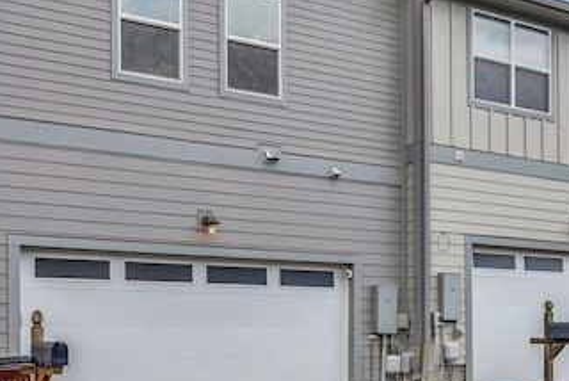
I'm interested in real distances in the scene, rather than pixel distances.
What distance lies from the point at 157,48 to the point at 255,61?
1293 millimetres

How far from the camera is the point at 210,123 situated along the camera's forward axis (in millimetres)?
10328

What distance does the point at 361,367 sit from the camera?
1112cm

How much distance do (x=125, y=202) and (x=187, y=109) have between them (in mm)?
1345

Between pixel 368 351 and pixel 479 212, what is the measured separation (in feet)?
8.50

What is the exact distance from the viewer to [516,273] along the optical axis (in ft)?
41.4

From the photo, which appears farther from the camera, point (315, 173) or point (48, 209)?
point (315, 173)

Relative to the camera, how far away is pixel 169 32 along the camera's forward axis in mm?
10175

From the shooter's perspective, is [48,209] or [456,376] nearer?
[48,209]

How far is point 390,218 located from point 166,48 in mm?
3739

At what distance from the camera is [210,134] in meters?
10.3

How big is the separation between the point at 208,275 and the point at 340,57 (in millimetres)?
3385

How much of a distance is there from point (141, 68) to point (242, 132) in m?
1.44

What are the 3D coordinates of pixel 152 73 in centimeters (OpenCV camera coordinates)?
(-152, -134, 1002)

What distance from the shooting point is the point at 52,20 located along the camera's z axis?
9.46 meters

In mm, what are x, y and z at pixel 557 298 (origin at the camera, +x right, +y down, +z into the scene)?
(4101, 1615, 12977)

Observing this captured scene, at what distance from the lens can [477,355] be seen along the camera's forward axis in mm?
12048

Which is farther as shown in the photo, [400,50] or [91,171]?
[400,50]

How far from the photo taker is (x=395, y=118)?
11.8 meters

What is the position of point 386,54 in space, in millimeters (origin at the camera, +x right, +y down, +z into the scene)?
(1392, -1850, 11822)

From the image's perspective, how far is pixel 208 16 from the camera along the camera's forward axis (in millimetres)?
10431
